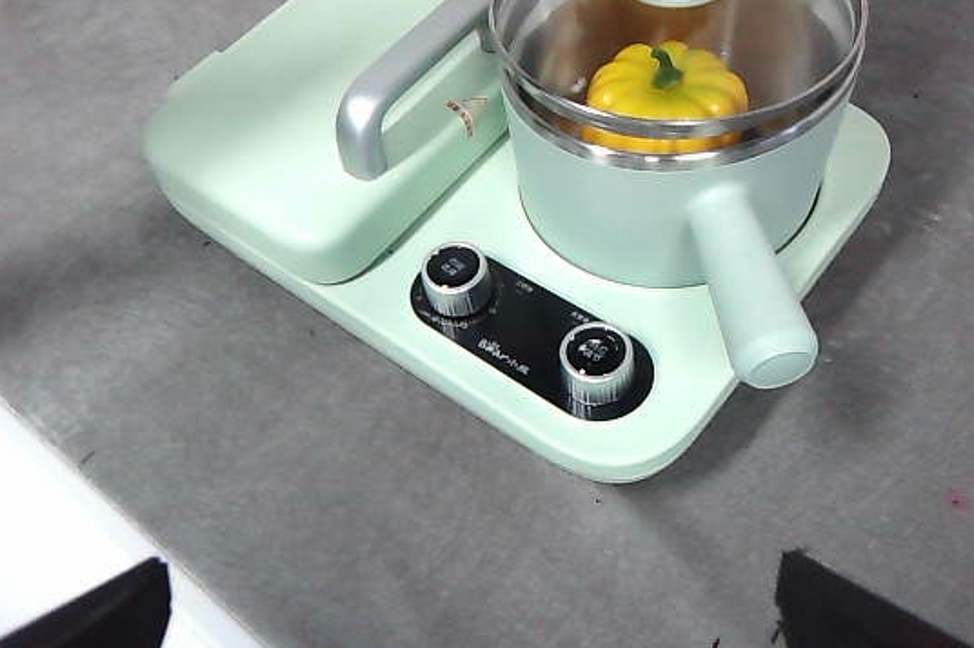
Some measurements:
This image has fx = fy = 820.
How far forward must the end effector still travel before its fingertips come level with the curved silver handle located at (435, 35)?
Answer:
The approach depth from the fingertips to the curved silver handle located at (435, 35) is about 0.347 metres.
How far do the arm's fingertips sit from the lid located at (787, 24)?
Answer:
Right now, the lid located at (787, 24) is 0.350 metres from the gripper tips.
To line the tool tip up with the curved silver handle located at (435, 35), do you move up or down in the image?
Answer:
In the camera picture, the jaws need to travel toward the curved silver handle located at (435, 35) by going up.
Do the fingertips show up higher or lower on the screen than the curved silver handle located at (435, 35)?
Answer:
In the camera image, the fingertips appear lower than the curved silver handle located at (435, 35).
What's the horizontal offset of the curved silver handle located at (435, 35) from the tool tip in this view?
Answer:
With respect to the gripper tips, the lateral displacement of the curved silver handle located at (435, 35) is 0.019 metres left.
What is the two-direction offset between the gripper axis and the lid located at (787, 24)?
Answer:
To center the lid located at (787, 24) on the tool axis, the gripper moves 0.144 metres right and 0.090 metres up.
